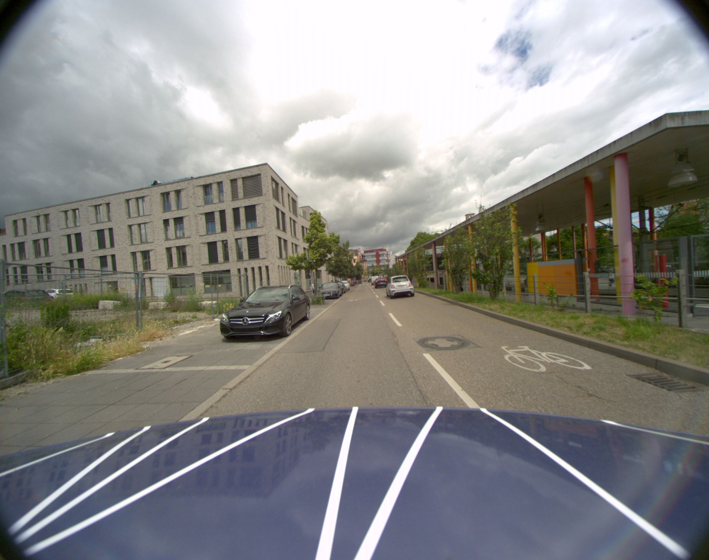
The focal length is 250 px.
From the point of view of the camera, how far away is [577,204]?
14040 mm

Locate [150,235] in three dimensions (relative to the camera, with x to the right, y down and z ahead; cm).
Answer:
(-2500, -572, 3037)

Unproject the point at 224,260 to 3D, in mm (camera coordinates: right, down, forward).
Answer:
(-14952, -2495, 28244)

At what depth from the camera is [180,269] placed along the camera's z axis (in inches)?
1162

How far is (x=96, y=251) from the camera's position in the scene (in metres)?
32.4

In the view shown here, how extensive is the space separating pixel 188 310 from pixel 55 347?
967 cm

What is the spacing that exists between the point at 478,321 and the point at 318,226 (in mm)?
11121

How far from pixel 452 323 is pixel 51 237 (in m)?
52.5

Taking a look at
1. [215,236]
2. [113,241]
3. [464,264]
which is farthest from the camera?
[113,241]

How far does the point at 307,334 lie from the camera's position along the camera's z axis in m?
7.85

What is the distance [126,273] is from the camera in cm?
3142

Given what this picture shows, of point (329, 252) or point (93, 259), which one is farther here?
point (93, 259)

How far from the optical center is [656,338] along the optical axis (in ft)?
15.6

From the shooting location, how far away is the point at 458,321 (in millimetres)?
8414

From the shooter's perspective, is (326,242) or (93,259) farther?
(93,259)

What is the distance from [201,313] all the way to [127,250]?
2754cm

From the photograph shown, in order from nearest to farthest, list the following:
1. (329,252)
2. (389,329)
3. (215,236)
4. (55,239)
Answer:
(389,329) < (329,252) < (215,236) < (55,239)

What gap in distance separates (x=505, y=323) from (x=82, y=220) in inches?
1914

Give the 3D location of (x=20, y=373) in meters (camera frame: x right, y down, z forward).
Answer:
(-5.70, 1.53, 4.23)

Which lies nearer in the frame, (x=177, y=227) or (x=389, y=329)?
(x=389, y=329)

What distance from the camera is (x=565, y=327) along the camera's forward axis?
6072 millimetres

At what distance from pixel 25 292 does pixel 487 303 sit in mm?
14767

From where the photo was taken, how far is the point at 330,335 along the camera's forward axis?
24.6 feet
